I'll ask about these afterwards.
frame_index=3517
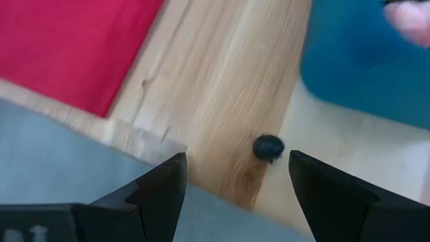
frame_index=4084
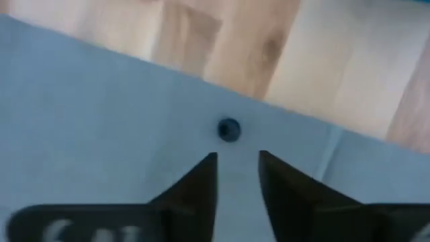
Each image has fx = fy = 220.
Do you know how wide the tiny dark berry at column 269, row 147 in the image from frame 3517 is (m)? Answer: Somewhere near 0.016 metres.
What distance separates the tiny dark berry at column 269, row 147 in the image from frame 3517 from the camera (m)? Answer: Close to 0.115 metres.
